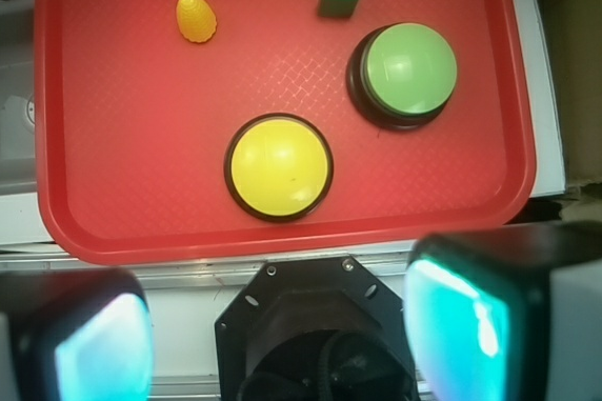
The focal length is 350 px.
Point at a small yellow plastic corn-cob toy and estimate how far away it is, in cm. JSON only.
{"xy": [196, 18], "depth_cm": 26.6}
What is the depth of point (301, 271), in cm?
27.1
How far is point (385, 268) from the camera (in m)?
0.28
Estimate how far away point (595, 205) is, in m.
0.28
